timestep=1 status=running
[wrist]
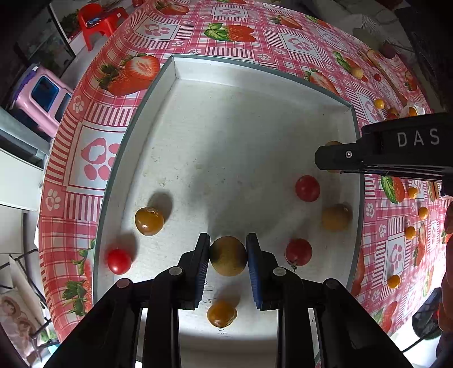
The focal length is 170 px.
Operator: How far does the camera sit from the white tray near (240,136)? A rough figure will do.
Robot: 16 centimeters
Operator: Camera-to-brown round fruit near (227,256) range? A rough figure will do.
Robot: 11 centimeters
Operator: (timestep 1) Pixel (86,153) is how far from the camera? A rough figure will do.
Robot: 13 centimeters
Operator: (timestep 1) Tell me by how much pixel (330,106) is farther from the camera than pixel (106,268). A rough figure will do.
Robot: 5 centimeters
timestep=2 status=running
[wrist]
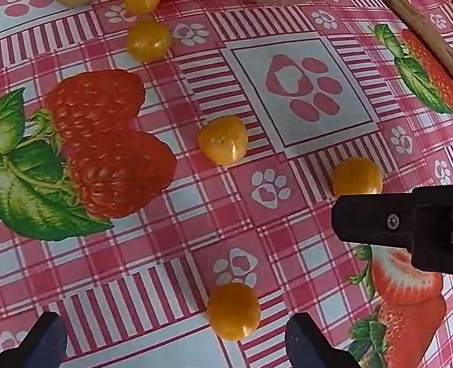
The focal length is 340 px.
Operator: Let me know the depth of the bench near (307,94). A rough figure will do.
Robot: 18 centimeters
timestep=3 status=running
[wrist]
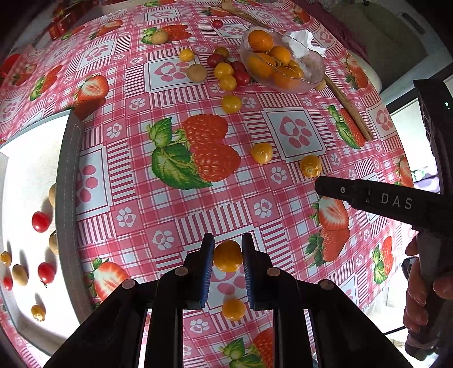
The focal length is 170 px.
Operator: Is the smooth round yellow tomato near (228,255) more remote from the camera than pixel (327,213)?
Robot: No
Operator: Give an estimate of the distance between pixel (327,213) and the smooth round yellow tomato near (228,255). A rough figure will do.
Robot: 14 centimeters
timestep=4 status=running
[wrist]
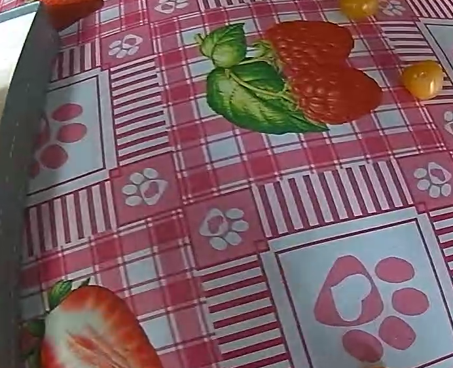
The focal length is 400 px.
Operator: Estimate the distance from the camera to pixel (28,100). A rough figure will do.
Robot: 18 centimeters
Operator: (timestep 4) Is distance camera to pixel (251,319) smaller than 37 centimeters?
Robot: Yes
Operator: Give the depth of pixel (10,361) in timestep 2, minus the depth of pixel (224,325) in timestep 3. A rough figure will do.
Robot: -7 centimeters
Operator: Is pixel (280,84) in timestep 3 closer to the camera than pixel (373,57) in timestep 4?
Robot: Yes
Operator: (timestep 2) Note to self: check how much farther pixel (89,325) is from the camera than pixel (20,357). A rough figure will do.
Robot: 5 centimeters
